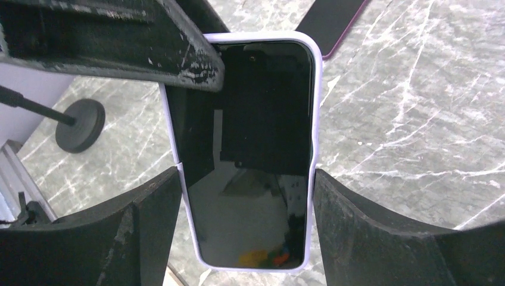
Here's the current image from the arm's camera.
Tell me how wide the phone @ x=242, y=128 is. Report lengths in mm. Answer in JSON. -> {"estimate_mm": 74}
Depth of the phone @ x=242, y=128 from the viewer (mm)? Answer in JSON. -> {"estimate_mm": 127}
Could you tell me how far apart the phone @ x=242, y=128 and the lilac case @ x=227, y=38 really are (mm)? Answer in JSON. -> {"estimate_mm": 41}
